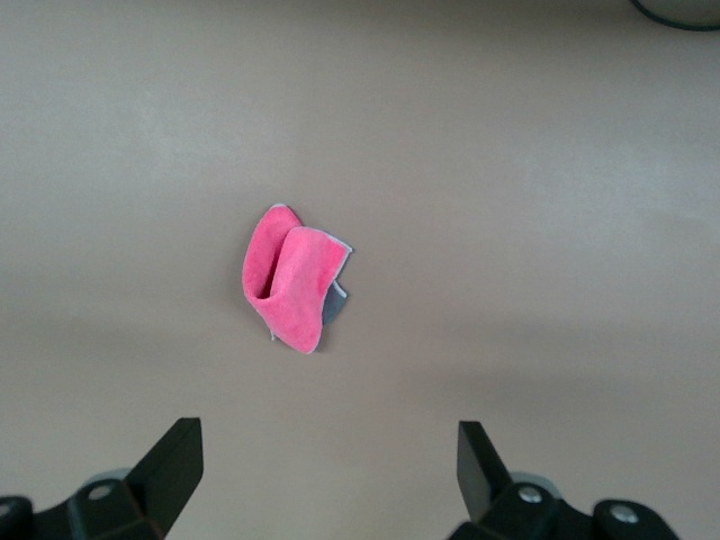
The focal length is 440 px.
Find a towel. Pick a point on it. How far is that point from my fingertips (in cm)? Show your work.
Where the fingertips would meet: at (334, 430), depth ≈ 16.4 cm
Towel: at (295, 290), depth ≈ 51.8 cm
Ahead = object depth - fingertip depth = 51.8 - 16.4 = 35.4 cm
Right of the fingertips ≈ -6.9 cm
Down from the fingertips ≈ -3.7 cm
Distance = √(ahead² + right² + down²) = √(35.4² + (-6.9)² + (-3.7)²) = 36.3 cm
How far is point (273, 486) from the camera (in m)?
0.611
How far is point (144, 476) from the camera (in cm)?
11.3
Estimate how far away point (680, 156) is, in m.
0.551
